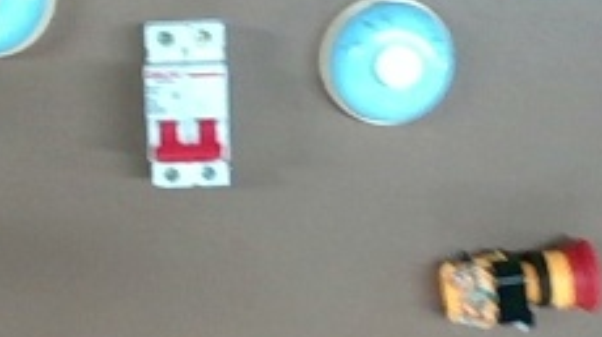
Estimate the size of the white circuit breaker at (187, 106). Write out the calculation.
True size ≈ 7.7 cm
Opposite edges: (187, 22), (187, 186)
Size in pixels = 186 - 22 = 164 px
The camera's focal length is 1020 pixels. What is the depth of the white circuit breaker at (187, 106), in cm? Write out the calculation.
Depth = focal length · true size / size in pixels = 1020 · 7.7 / 164 = 47.9 cm
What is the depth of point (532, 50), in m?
0.51
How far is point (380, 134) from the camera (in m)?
0.52
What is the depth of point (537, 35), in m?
0.51
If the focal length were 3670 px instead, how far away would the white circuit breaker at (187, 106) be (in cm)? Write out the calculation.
Depth = focal length · true size / size in pixels = 3670 · 7.7 / 164 = 172.3 cm
